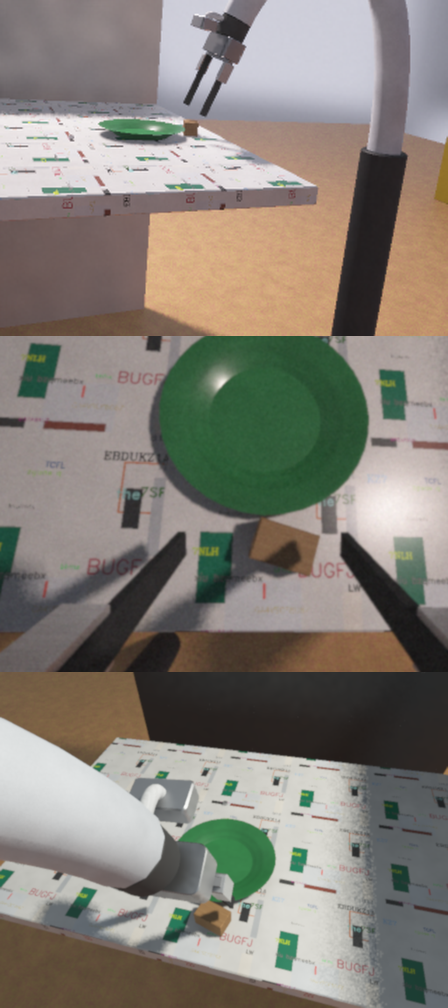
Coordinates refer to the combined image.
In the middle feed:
1. How much should the hand move in the plane at right angles to the fingers to point right at the plate @ 264,417? Use a full sentence.
To face the plate @ 264,417 head-on, the hand should translate 0.1 cm to the right and 8.2 cm up.
2. Straight-line distance, gripper fingertips to the block @ 284,546? Use a full sentence.
Measured at the fingertips, my distance to the block @ 284,546 is 3.2 cm.
3. How much further along its pointing direction must the tool tip go to reach the level of the plate @ 264,417? Use a full sentence.
The plate @ 264,417 lies ahead of the gripper tips, along the gripper axis, by 8.7 cm.
